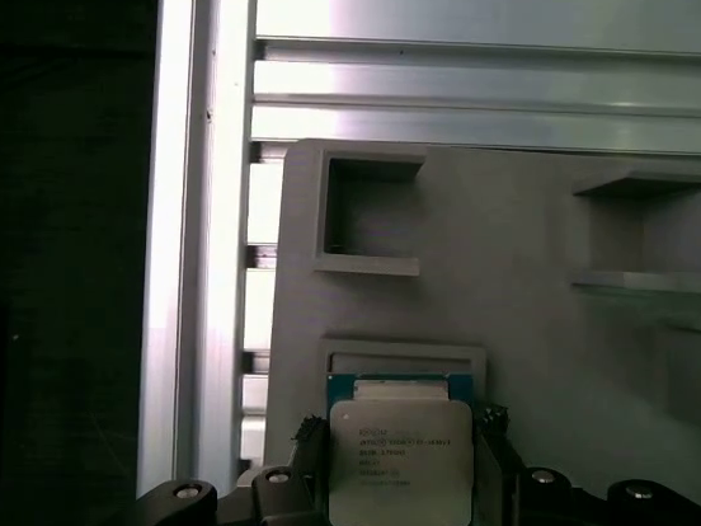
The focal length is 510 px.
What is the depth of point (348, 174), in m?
0.173
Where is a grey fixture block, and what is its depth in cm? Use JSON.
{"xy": [658, 233], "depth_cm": 17.7}
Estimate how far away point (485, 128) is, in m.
0.193
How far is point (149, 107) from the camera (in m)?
1.024
